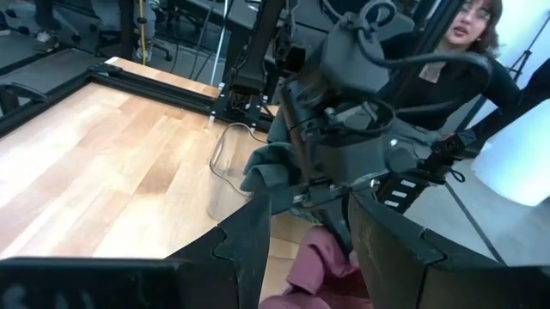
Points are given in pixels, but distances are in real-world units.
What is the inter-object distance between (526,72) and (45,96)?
3.960m

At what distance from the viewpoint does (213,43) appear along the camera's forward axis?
3480mm

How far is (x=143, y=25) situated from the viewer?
197.8 cm

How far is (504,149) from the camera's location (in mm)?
2572

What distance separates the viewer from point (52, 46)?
2.359 metres

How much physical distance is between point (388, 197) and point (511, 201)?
2755 millimetres

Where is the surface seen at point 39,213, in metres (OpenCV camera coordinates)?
(-0.336, 0.080, 0.389)

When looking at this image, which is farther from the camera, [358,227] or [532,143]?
[532,143]

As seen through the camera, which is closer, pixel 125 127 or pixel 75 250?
pixel 75 250

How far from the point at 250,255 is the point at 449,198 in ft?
9.066

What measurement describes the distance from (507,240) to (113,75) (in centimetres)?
276.6

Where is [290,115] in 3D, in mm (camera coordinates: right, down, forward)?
(15, -46, 307)

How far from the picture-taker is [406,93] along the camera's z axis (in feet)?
2.187

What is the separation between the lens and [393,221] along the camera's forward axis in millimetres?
79

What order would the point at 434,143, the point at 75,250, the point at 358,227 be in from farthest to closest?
the point at 434,143 > the point at 75,250 > the point at 358,227

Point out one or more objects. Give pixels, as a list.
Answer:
- person (468, 51)

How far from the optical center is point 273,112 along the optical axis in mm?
840

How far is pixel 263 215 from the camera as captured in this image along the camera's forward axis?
8.4 centimetres
